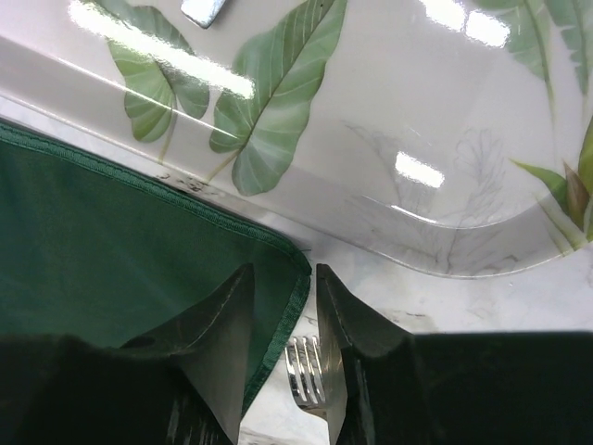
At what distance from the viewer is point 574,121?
11.0 cm

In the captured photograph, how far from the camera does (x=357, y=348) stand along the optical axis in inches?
2.63

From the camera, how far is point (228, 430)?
0.10m

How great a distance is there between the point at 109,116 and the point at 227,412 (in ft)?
0.33

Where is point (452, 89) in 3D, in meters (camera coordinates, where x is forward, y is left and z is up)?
(0.110, -0.047, 0.041)

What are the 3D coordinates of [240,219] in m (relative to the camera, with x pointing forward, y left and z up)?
(0.153, 0.025, 0.002)

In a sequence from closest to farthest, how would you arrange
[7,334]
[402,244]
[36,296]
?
[402,244], [36,296], [7,334]

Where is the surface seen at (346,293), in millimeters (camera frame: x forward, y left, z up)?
(109, -14, -21)

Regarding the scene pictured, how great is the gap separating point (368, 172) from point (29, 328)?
0.752ft

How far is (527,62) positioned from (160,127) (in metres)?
0.12

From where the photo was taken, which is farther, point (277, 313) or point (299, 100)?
point (277, 313)

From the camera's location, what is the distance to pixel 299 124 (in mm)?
123

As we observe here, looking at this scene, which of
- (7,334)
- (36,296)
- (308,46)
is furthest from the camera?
(7,334)

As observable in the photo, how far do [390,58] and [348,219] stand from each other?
5.3cm

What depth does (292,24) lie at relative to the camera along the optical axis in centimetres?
10.6

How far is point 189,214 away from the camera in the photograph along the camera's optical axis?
6.13 inches

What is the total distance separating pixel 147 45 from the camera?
0.12m

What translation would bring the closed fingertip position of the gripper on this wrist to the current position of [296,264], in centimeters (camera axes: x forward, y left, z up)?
(1.2, -0.5, 0.2)

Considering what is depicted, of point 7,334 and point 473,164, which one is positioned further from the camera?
point 7,334

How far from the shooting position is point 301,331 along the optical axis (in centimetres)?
18.7

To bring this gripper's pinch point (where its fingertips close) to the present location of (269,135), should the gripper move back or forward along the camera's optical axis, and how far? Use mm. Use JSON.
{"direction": "back", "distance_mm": 22}

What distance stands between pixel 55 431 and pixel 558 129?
0.14 metres

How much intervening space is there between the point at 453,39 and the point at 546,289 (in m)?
0.11

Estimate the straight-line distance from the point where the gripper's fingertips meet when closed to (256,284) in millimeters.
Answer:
28

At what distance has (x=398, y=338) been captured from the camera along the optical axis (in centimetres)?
7.4

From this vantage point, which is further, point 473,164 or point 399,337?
point 473,164

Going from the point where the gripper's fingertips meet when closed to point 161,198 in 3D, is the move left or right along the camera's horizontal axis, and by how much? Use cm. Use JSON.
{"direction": "left", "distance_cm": 5.2}
